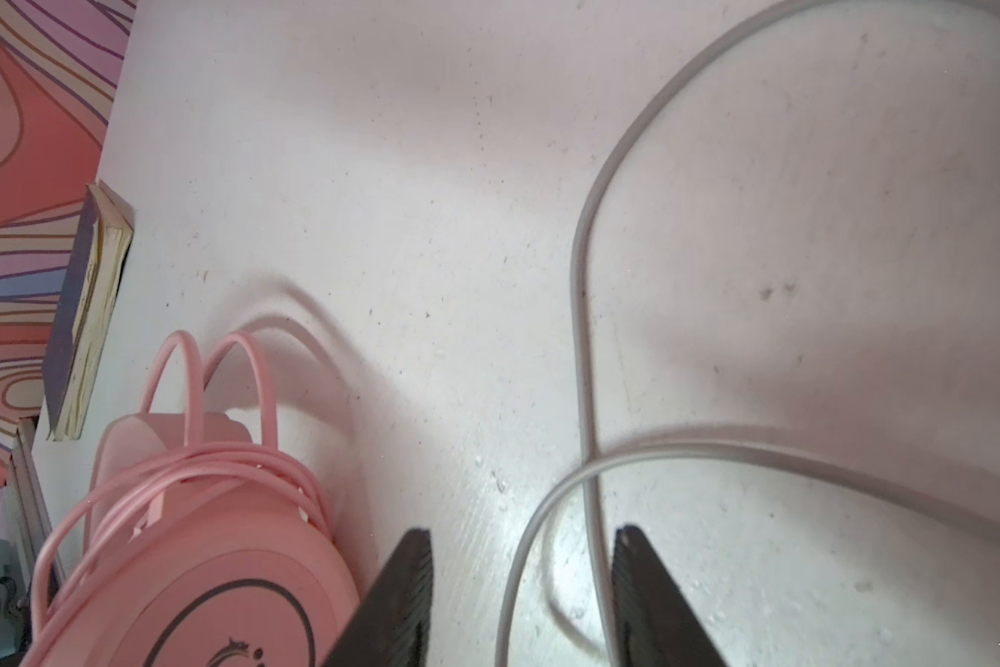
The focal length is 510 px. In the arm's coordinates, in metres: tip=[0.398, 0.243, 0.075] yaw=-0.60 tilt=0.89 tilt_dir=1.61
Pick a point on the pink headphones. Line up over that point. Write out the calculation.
Pink headphones: at (203, 597)
Where the gripper would land: (643, 494)
Error right in the picture: about -0.127 m
Error up in the picture: about -0.035 m
Picture right, in the arm's axes = (cos(yaw), sin(yaw)) = (cos(-0.60), sin(-0.60)) = (0.825, -0.565)
Picture up, in the arm's axes = (-sin(yaw), cos(yaw)) = (0.565, 0.825)
Move = error right * picture right + error up * picture up = -0.127 * (0.825, -0.565) + (-0.035) * (0.565, 0.825) = (-0.125, 0.043) m
Goal = tip + move = (0.398, 0.243) + (-0.125, 0.043) = (0.273, 0.286) m
Length of the move = sqrt((-0.125)^2 + 0.043^2) = 0.132 m
Lined up already (within 0.02 m)? 0.132 >= 0.02, so no
